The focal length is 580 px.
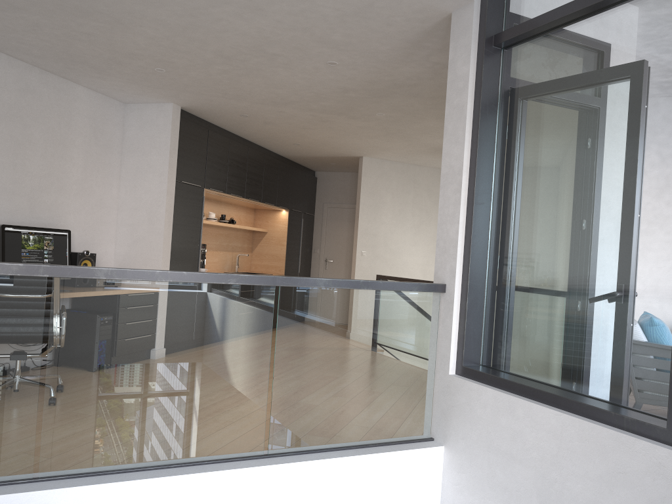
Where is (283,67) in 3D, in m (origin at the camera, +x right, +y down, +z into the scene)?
(-0.43, -1.49, 4.70)

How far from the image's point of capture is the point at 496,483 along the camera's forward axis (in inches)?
113

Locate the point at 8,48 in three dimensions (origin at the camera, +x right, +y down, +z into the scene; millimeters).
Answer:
(-2641, -1640, 4698)

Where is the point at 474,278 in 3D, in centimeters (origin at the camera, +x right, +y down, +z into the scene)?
(77, 15, 324)

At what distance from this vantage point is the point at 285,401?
2.91 meters

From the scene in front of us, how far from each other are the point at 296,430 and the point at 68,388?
1099mm

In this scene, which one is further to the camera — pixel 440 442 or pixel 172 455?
pixel 440 442

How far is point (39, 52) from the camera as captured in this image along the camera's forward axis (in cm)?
473

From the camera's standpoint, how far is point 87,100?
227 inches

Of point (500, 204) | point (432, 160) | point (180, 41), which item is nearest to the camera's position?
point (500, 204)

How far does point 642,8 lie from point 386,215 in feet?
20.7

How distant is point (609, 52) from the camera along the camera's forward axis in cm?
265

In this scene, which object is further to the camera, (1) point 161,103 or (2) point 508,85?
(1) point 161,103

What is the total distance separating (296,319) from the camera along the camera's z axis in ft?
9.61

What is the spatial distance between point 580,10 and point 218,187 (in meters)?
5.12

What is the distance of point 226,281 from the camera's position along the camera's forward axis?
2.74m

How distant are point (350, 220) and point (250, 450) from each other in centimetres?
763

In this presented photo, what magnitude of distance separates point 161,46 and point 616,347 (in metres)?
3.71

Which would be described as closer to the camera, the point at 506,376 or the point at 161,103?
the point at 506,376

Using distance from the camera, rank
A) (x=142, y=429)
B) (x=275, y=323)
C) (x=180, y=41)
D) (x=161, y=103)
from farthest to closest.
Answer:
(x=275, y=323) → (x=161, y=103) → (x=180, y=41) → (x=142, y=429)

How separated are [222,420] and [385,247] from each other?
6.23 metres

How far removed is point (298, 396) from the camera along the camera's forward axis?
9.67ft

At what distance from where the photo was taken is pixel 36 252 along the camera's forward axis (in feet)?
16.7
